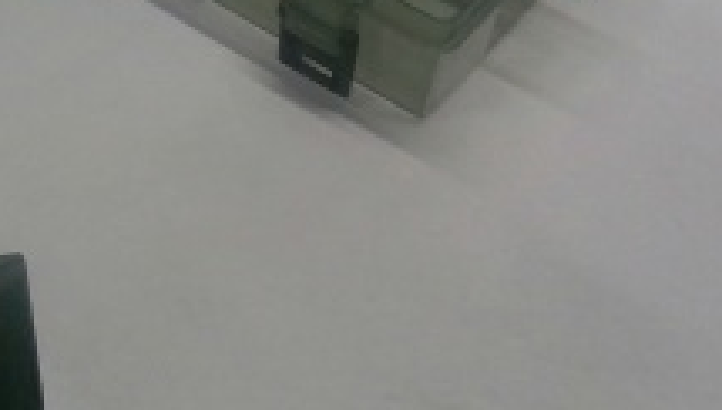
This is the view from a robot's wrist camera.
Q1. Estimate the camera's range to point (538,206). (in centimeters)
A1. About 22.1 cm

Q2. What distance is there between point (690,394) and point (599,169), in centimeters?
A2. About 7.3 cm

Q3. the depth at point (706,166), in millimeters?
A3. About 236 mm

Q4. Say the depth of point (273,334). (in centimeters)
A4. About 19.0 cm

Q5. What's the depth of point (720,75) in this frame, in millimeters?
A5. About 259 mm

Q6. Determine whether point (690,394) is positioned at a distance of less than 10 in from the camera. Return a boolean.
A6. True

